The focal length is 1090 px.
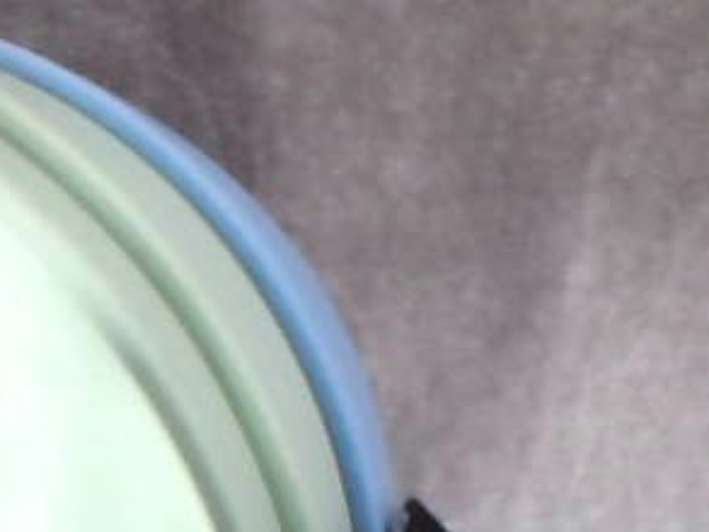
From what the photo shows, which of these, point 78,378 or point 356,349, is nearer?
point 78,378

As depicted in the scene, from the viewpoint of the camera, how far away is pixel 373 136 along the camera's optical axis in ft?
0.585

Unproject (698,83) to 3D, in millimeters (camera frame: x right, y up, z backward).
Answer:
(52, 28, -170)

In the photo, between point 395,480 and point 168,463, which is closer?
point 168,463

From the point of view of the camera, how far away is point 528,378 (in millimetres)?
177

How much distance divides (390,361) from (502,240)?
2.7cm

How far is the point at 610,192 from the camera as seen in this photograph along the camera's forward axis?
0.173 meters

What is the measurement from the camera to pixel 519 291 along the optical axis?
176 mm

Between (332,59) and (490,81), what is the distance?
0.026 m

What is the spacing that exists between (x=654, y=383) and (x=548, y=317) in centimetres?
2.0

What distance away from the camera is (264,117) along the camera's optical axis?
0.181m

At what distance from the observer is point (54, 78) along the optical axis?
132 millimetres

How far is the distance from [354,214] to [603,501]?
2.45 inches

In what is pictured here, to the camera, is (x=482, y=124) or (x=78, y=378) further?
(x=482, y=124)

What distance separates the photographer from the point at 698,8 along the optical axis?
16.9cm

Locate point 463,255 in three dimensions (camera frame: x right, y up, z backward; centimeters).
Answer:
(1.8, 0.2, -17.7)

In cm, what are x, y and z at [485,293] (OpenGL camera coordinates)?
(2.1, -0.5, -17.7)

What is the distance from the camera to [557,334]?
0.577ft

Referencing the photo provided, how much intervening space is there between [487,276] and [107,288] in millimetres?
96

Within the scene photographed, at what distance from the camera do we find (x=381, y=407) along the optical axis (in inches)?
7.15

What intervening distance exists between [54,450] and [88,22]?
75mm
